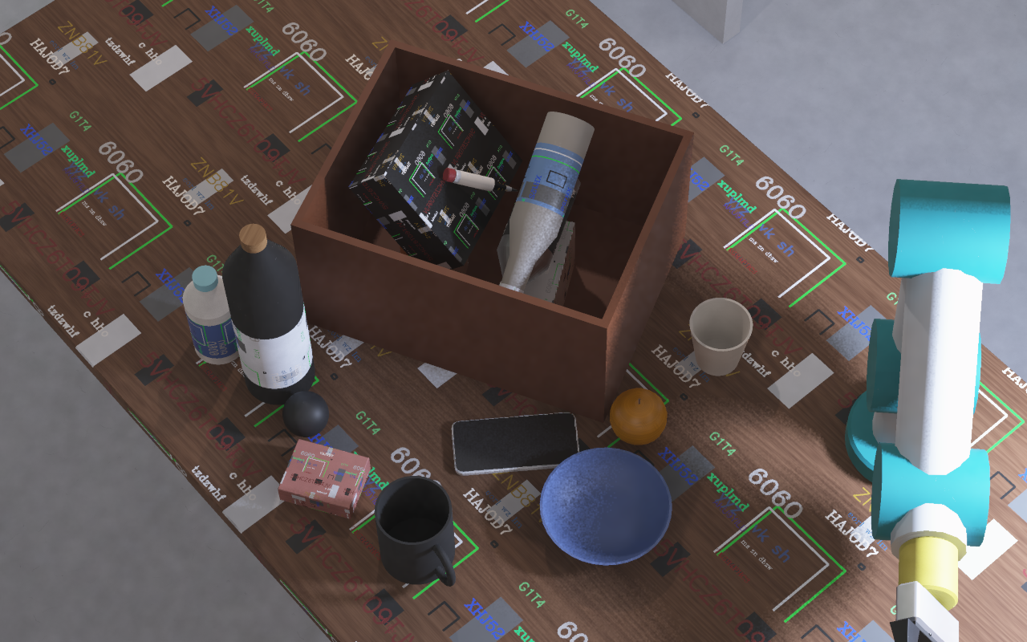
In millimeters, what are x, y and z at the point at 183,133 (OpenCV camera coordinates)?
(-440, -250, 3084)

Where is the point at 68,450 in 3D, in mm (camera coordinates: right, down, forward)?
(-732, 213, 3806)

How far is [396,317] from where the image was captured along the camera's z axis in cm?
282.2

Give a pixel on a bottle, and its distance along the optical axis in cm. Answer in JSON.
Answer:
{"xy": [209, 317], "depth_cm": 280.1}

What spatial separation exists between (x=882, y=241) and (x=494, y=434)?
1.379 meters

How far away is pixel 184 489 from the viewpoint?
148.19 inches

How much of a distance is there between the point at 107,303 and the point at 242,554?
0.859 metres

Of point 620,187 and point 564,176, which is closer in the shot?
point 564,176

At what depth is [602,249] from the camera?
9.753 feet

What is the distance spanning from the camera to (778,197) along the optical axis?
3.015 m

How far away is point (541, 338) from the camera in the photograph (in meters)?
2.729

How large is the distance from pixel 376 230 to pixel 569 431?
389 millimetres

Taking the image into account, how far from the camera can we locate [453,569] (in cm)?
265.7

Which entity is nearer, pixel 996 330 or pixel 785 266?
pixel 785 266

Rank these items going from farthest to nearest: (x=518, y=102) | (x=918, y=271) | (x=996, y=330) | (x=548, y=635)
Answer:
(x=996, y=330) → (x=518, y=102) → (x=548, y=635) → (x=918, y=271)

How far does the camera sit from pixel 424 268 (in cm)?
270.1

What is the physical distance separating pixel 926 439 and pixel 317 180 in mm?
786

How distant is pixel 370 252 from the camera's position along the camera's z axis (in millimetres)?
2718
